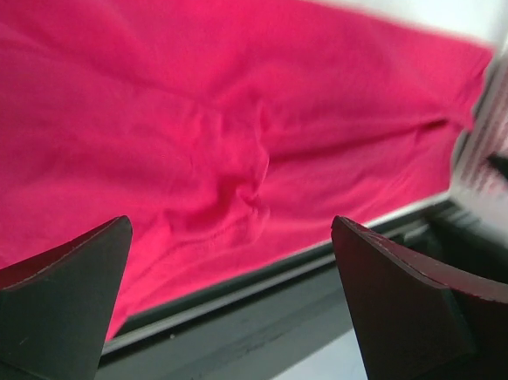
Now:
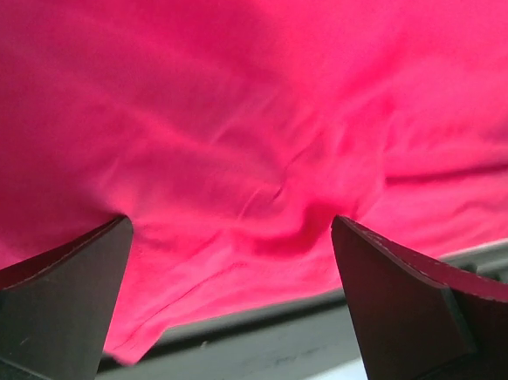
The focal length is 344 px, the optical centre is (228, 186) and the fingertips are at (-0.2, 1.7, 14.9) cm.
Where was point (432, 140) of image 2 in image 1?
[303, 121]
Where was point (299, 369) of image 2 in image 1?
[272, 358]
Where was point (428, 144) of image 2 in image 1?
[301, 124]
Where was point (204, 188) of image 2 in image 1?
[134, 177]
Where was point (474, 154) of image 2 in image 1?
[346, 130]
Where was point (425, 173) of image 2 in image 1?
[309, 148]
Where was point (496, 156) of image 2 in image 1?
[367, 130]
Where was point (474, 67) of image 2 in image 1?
[312, 64]
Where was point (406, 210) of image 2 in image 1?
[310, 182]
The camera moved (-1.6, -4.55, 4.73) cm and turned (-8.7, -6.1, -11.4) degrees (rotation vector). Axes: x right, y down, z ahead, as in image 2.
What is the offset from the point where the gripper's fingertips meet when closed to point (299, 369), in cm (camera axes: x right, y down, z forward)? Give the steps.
Match in image 1: (272, 358)
Lens distortion: small
Without the rotation = (272, 358) rotated by (8.7, 6.1, 11.4) degrees = (277, 307)
Disparity in y = 307 - 369 = -62 px
Pixels from centre = 307 - 186 = 121 px
Depth = (focal length * move down - pixels from centre * move ahead) / disparity = (344 * (-4.55) - 121 * 4.73) / (-62) = (-1565.2 - 572.33) / (-62) = -2137.53 / (-62) = 34.5 cm
Right of the camera ≈ 7.3 cm
Down from the camera ≈ 18.5 cm
Offset = (right, down, depth) - fingertips = (7.3, 18.5, 34.5) - (-0.2, 1.7, 14.9) = (7.5, 16.8, 19.6) cm
Between the fingers? no
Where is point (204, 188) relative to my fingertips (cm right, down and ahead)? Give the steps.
Match in image 1: (134, 177)
Lens distortion: small
Without the rotation = (134, 177) rotated by (8.7, 6.1, 11.4) degrees = (180, 110)
Disparity in y = 110 - 188 = -78 px
Pixels from centre = 110 - 186 = -76 px
Depth = (focal length * move down - pixels from centre * move ahead) / disparity = (344 * (-4.55) - (-76) * 4.73) / (-78) = (-1565.2 - (-359.48)) / (-78) = -1205.72 / (-78) = 15.5 cm
Right of the camera = (x - centre x) * depth / focal length = (204 - 228) * 15.5 / 344 = -1.1 cm
Down from the camera = (y - centre y) * depth / focal length = (188 - 186) * 15.5 / 344 = 0.1 cm
Offset = (right, down, depth) - fingertips = (-1.1, 0.1, 15.5) - (-0.2, 1.7, 14.9) = (-0.9, -1.6, 0.6) cm
Between the fingers? no
